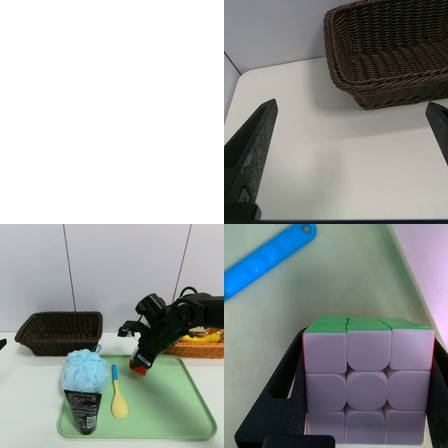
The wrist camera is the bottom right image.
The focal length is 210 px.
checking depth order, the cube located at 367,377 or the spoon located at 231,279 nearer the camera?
the cube
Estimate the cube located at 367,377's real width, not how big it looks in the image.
0.020 meters
